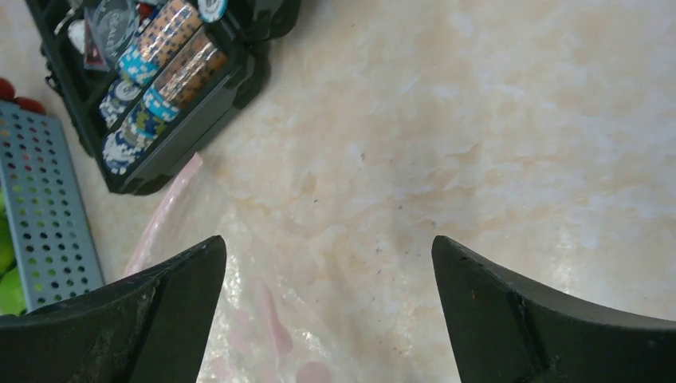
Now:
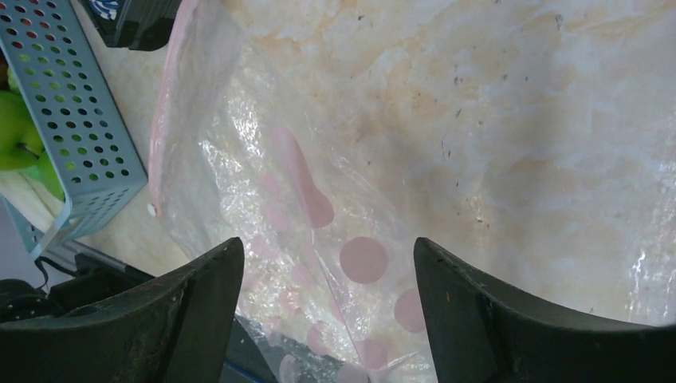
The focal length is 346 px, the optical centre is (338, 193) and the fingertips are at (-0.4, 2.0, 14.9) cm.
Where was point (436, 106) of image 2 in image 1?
[365, 266]
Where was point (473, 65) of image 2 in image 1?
[388, 243]
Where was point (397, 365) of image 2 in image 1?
out of view
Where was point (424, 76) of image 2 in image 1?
[357, 245]
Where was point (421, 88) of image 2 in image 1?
[355, 253]
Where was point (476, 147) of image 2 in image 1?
[391, 296]
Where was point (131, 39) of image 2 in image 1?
[132, 189]
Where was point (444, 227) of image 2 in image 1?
[370, 352]
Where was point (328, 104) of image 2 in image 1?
[289, 254]
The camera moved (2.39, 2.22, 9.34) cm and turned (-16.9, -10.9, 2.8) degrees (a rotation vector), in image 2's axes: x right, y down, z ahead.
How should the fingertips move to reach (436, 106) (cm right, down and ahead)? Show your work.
Same point in image 1: (365, 266)
Lens distortion: small
With the camera's turn undone = (365, 266) rotated by (16.9, 10.9, -2.8) degrees = (434, 160)
Shift in y = 160 − 106 = 54 px
Pixels from centre = 160 − 193 = -33 px
Depth = (focal length × move down − pixels from centre × move ahead) ÷ shift = (346 × 2.22 − (-33) × 9.34) ÷ 54 = (768.12 − (-308.22)) ÷ 54 = 1076.34 ÷ 54 = 19.9 cm
Right of the camera = (x − centre x) × depth ÷ focal length = (436 − 338) × 19.9 ÷ 346 = 5.6 cm
Down from the camera = (y − centre y) × depth ÷ focal length = (106 − 193) × 19.9 ÷ 346 = -5.0 cm
Offset = (right, down, depth) − fingertips = (5.6, -5.0, 19.9) − (-0.4, 2.0, 14.9) = (6.0, -7.0, 5.0) cm
If I closed now, would that point be between the fingertips? no
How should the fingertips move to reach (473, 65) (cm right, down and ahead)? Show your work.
Same point in image 1: (388, 243)
Lens distortion: small
With the camera's turn undone = (388, 243) rotated by (16.9, 10.9, -2.8) degrees = (459, 136)
Shift in y = 136 − 65 = 71 px
Pixels from centre = 136 − 193 = -57 px
Depth = (focal length × move down − pixels from centre × move ahead) ÷ shift = (346 × 2.22 − (-57) × 9.34) ÷ 71 = (768.12 − (-532.38)) ÷ 71 = 1300.5 ÷ 71 = 18.3 cm
Right of the camera = (x − centre x) × depth ÷ focal length = (473 − 338) × 18.3 ÷ 346 = 7.1 cm
Down from the camera = (y − centre y) × depth ÷ focal length = (65 − 193) × 18.3 ÷ 346 = -6.8 cm
Offset = (right, down, depth) − fingertips = (7.1, -6.8, 18.3) − (-0.4, 2.0, 14.9) = (7.5, -8.8, 3.4) cm
If I closed now, would that point be between the fingertips? no
